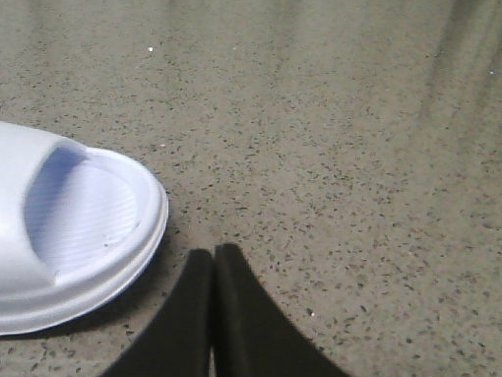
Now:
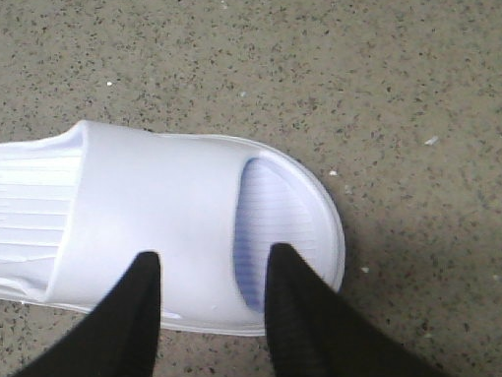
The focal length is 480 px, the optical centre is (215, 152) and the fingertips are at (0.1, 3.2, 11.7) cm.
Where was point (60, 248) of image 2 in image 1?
out of view
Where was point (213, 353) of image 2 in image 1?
out of view
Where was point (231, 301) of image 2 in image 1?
[12, 241]
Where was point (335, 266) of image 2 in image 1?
[151, 231]
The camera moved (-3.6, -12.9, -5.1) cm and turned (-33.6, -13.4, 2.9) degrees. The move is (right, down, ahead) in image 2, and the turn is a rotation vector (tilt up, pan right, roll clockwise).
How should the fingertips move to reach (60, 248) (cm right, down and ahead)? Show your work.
In image 1: out of view, so can't triangulate
Estimated depth ≈ 21.0 cm
Right of the camera = (x - centre x) · depth / focal length = (60 - 215) · 21.0 / 480 = -6.8 cm
Down from the camera = (y - centre y) · depth / focal length = (248 - 152) · 21.0 / 480 = 4.2 cm
Offset = (right, down, depth) - fingertips = (-6.8, 4.2, 21.0) - (0.1, 3.2, 11.7) = (-6.9, 1.0, 9.3) cm
If I closed now, would that point be between the fingertips? no
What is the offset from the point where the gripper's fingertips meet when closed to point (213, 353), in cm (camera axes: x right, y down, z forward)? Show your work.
In image 1: out of view, so can't triangulate
Estimated depth ≈ 23.5 cm
Right of the camera = (x - centre x) · depth / focal length = (213 - 215) · 23.5 / 480 = -0.1 cm
Down from the camera = (y - centre y) · depth / focal length = (353 - 152) · 23.5 / 480 = 9.8 cm
Offset = (right, down, depth) - fingertips = (-0.1, 9.8, 23.5) - (0.1, 3.2, 11.7) = (-0.2, 6.6, 11.8) cm
If I closed now, would that point be between the fingertips? no
